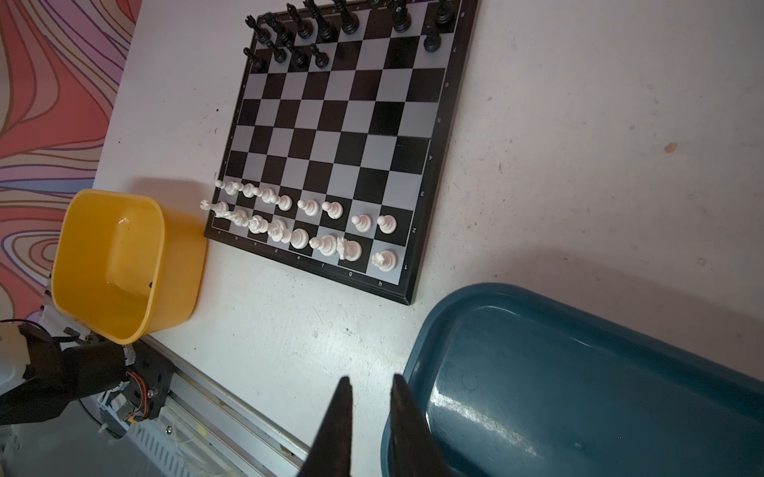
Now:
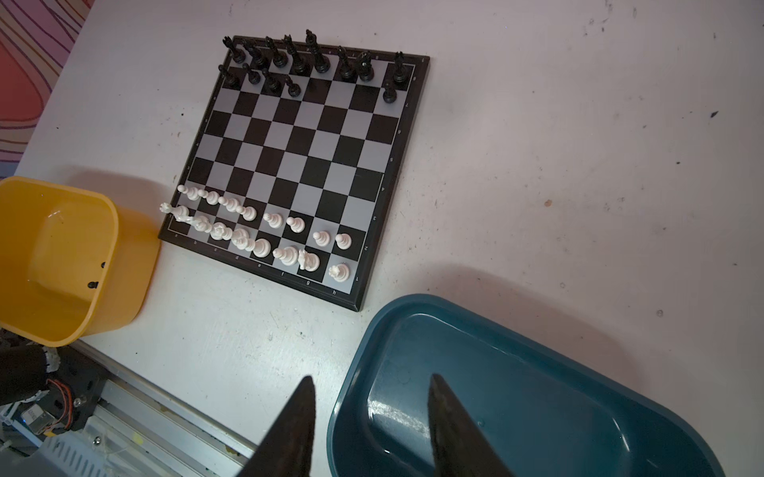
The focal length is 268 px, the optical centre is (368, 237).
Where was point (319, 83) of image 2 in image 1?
[348, 46]
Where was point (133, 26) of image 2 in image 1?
[170, 31]
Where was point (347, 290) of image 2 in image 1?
[395, 280]
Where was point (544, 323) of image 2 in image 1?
[673, 316]
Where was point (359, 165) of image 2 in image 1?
[400, 133]
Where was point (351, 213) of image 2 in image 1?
[394, 191]
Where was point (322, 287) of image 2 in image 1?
[366, 278]
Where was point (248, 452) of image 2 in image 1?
[302, 453]
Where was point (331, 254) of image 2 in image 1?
[374, 240]
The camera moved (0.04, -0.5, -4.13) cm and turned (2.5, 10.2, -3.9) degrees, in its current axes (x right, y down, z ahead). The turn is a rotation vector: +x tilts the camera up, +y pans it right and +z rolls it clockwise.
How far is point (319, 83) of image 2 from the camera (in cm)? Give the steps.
Match in image 1: (348, 46)
Lens distortion: small, but non-square pixels can throw off triangulation
Depth by eye ≈ 33.5 cm
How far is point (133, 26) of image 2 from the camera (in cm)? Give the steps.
Match in image 1: (170, 31)
Lens distortion: small, but non-square pixels can throw off triangulation
Depth by eye ≈ 45.6 cm
